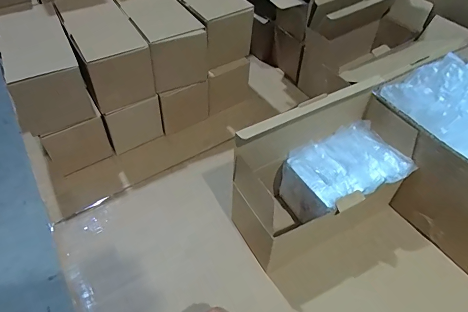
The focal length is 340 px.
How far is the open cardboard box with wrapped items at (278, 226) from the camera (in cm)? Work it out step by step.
Endpoints: (236, 227), (417, 129)
True span ≈ 26.6 cm
Span in pixels = √((417 − 236)² + (227 − 129)²) = 206 px
Distance = focal length × true span / span in pixels = 340 × 26.6 / 206 = 43.9 cm
